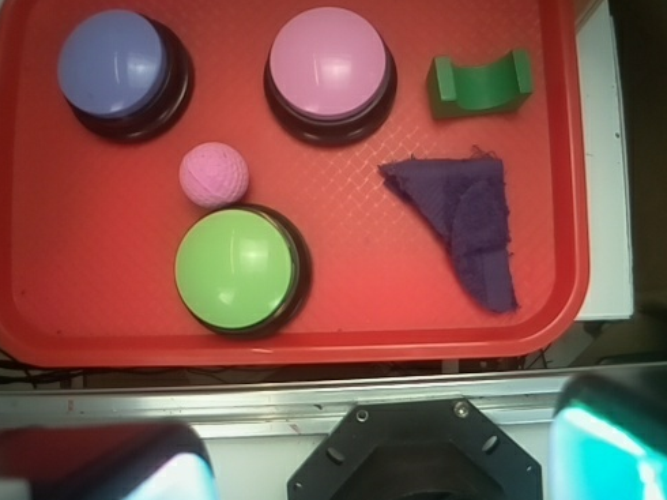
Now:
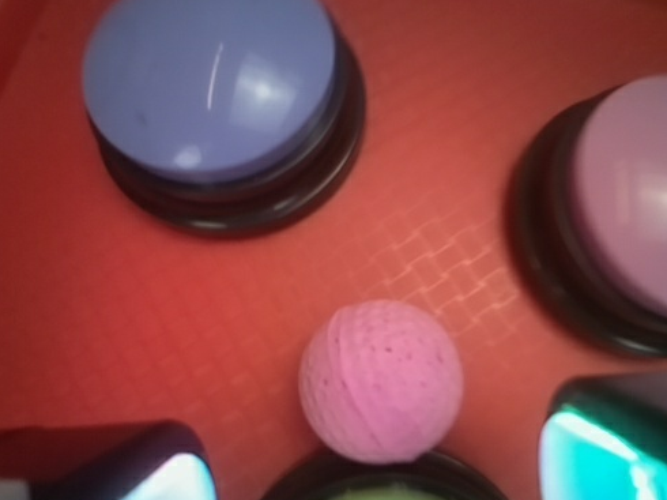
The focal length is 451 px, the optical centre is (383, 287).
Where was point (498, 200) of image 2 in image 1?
[264, 89]
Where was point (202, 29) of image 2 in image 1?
[104, 50]
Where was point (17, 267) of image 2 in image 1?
[54, 180]
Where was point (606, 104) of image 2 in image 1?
[281, 32]
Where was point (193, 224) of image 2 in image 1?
[127, 136]
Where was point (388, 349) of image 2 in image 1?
[203, 156]
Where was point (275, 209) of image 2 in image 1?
[160, 118]
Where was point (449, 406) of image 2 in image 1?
[238, 175]
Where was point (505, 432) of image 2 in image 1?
[285, 193]
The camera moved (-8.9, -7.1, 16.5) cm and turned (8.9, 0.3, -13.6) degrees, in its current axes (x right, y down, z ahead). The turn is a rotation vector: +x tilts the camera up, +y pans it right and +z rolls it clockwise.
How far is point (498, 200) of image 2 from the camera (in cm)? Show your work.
In image 1: (264, 89)
Lens distortion: small
Without the rotation = (264, 89) rotated by (-8.9, -0.3, 13.6) degrees = (307, 146)
Disparity in x = 307 - 498 = -191 px
Pixels from centre = 307 - 383 = -76 px
Depth = (focal length * move right - pixels from centre * move ahead) / disparity = (451 * (-8.9) - (-76) * 16.5) / (-191) = (-4013.9 - (-1254)) / (-191) = -2759.9 / (-191) = 14.4 cm
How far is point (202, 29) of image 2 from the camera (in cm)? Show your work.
In image 1: (104, 50)
Lens distortion: too large to triangulate
Depth by eye ~ 11.2 cm
